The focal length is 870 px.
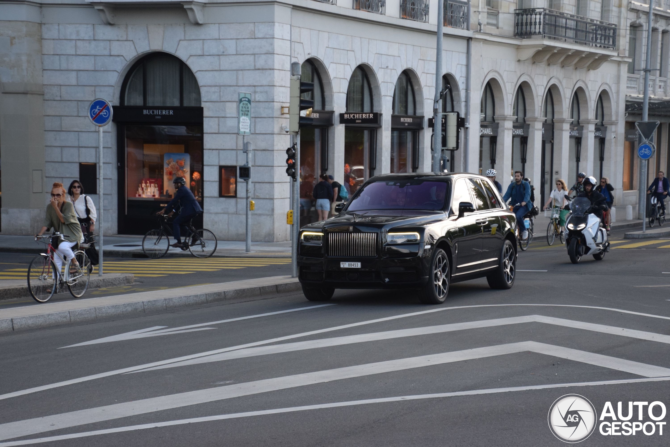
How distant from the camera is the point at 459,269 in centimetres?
1207

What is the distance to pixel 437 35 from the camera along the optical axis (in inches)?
1055

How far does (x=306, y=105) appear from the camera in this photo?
48.2 ft

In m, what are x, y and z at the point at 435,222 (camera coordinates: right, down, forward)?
(1.33, -0.02, 11.54)

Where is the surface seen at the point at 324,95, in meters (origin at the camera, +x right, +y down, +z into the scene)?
(-0.30, -3.67, 25.05)

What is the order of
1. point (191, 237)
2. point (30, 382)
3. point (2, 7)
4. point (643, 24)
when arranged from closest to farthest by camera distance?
point (30, 382), point (191, 237), point (2, 7), point (643, 24)

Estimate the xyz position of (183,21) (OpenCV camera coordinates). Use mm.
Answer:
(-4012, -5335, 23047)

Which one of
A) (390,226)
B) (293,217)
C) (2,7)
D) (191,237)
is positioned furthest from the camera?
(2,7)

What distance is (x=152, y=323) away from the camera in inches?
409

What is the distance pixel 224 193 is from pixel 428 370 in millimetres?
16238

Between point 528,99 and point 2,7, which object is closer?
point 2,7

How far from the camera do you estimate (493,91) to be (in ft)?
108

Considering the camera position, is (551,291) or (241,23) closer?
(551,291)

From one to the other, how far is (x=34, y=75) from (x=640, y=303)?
17.9 m

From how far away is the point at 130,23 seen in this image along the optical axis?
23438 mm

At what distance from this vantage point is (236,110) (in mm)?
22766

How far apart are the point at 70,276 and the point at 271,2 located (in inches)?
466

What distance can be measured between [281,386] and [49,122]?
19171 millimetres

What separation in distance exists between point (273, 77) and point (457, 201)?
36.1 ft

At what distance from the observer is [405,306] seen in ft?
37.3

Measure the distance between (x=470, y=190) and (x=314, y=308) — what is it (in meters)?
3.23

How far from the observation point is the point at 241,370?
7.44 metres

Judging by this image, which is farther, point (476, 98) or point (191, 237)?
point (476, 98)
